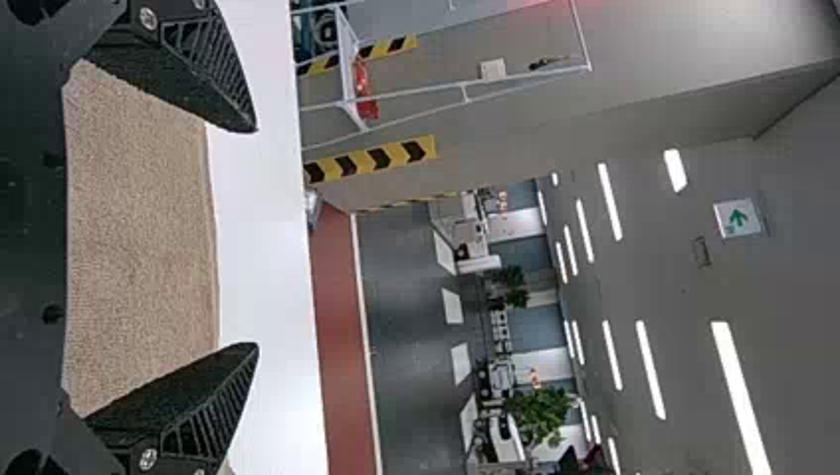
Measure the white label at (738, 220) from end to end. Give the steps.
Actual size ≈ 22.5 cm
Endpoints: (733, 200), (742, 234)
Size in pixels = √((742 − 733)² + (234 − 200)²) = 35 px
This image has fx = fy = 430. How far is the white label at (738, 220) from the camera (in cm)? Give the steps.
Distance from the camera = focal length × actual size / size in pixels = 430 × 22.5 / 35 = 276.4 cm
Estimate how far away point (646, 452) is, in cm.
667.7
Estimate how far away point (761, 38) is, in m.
1.968
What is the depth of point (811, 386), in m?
2.557
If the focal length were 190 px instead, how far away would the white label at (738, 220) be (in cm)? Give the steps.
Distance from the camera = focal length × actual size / size in pixels = 190 × 22.5 / 35 = 122.1 cm
